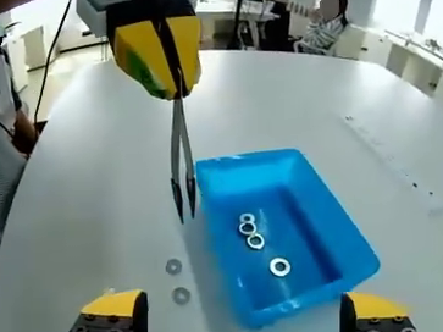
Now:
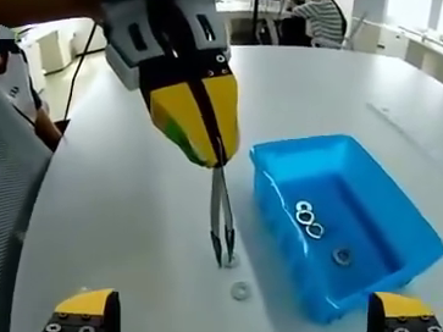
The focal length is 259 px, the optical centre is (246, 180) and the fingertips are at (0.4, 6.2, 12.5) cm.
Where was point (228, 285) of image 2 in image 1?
[171, 289]
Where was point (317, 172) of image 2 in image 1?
[263, 185]
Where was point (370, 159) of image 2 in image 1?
[314, 173]
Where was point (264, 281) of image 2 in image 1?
[204, 288]
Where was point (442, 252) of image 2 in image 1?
[377, 266]
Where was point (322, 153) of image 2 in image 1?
[269, 167]
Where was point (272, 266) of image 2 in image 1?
[212, 275]
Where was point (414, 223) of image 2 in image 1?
[351, 237]
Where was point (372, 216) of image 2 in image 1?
[315, 228]
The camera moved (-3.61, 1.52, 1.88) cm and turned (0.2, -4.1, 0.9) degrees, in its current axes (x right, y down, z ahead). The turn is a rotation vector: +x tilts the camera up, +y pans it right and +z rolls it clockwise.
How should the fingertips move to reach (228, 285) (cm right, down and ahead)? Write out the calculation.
Same point in image 1: (171, 289)
Lens distortion: too large to triangulate
Depth by eye ≈ 19.4 cm
Right of the camera ≈ -1.4 cm
Down from the camera ≈ 8.4 cm
From the fingertips = (right, down, depth) - fingertips = (-1.4, 8.4, 19.4) - (0.4, 6.2, 12.5) = (-1.8, 2.2, 6.9) cm
Between the fingers? no
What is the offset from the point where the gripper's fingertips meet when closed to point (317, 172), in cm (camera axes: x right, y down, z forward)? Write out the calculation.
Same point in image 1: (263, 185)
Lens distortion: small
With the camera's turn undone = (263, 185) rotated by (-0.2, 4.1, -0.9) degrees = (282, 186)
Disparity in x = 282 - 317 = -35 px
Pixels from centre = 282 - 246 = 36 px
Depth = (focal length × move right - pixels from centre × move ahead) / disparity = (259 × (-3.61) - 36 × 1.88) / (-35) = (-934.99 - 67.68) / (-35) = -1002.67 / (-35) = 28.6 cm
Right of the camera ≈ 8.1 cm
Down from the camera ≈ -0.9 cm
From the fingertips = (right, down, depth) - fingertips = (8.1, -0.9, 28.6) - (0.4, 6.2, 12.5) = (7.7, -7.1, 16.1) cm
Between the fingers? no
